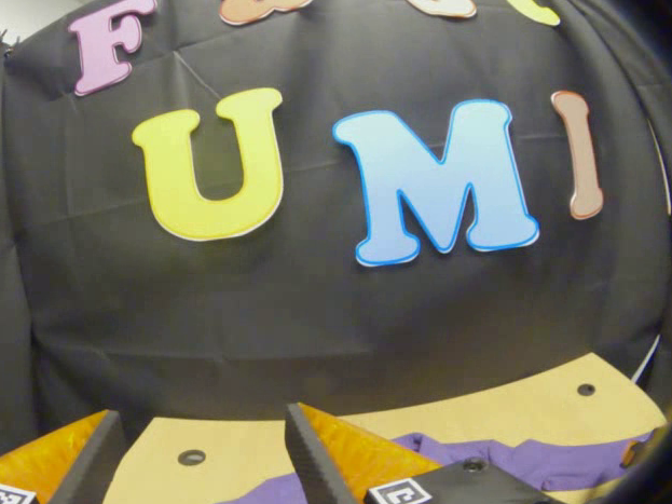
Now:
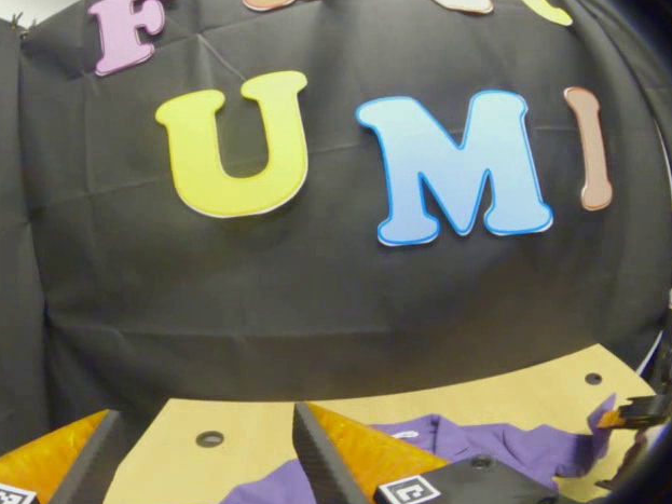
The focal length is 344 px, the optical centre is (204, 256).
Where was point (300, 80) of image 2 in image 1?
[275, 97]
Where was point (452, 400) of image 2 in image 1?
[436, 417]
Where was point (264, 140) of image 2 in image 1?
[239, 161]
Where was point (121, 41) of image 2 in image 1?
[99, 60]
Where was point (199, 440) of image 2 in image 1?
[181, 459]
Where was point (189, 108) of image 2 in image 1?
[165, 129]
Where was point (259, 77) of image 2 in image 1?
[234, 95]
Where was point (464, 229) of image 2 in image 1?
[445, 246]
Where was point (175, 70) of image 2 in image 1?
[152, 89]
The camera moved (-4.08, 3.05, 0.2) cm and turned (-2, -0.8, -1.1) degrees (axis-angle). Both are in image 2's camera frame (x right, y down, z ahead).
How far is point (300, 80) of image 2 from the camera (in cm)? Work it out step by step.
In image 1: (275, 97)
Lens distortion: too large to triangulate
Depth ≈ 69.9 cm
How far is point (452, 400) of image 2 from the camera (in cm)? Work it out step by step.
In image 1: (436, 417)
Lens distortion: too large to triangulate
Depth ≈ 56.9 cm
